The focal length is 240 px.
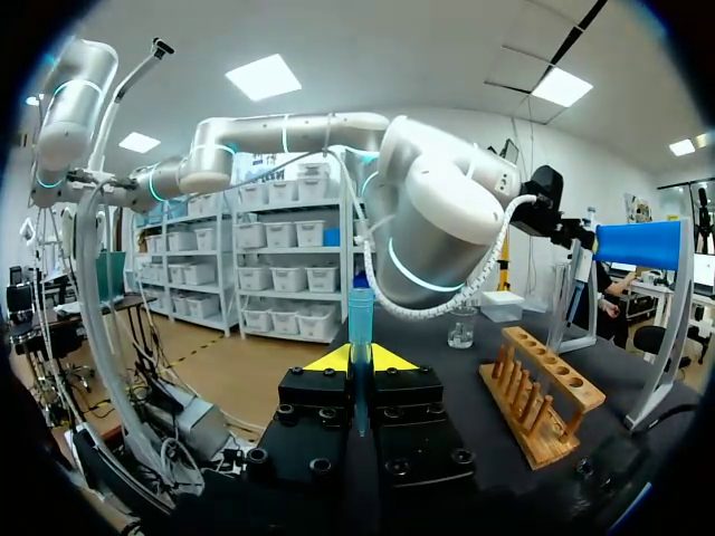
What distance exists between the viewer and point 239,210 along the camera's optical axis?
213.7cm

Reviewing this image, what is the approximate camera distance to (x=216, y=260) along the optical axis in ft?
8.812

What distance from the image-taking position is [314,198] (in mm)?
2088

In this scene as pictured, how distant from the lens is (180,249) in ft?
7.528

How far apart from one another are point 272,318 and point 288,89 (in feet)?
7.738

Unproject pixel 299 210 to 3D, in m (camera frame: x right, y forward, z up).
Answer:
(-0.650, 2.370, 0.531)

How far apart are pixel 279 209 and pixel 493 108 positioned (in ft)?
8.974

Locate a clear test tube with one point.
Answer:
[359,319]

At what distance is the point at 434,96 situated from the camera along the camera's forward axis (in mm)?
2068

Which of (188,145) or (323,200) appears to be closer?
(323,200)

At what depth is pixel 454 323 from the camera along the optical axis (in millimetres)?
466

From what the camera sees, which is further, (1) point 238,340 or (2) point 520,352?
(1) point 238,340

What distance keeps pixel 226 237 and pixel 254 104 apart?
1.608 m

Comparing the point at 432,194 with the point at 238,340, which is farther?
the point at 238,340

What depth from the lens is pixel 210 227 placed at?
259.9 centimetres

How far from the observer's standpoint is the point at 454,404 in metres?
0.276

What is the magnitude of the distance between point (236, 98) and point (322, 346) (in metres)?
2.851

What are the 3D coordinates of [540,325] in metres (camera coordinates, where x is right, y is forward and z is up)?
(0.503, 0.509, -0.182)
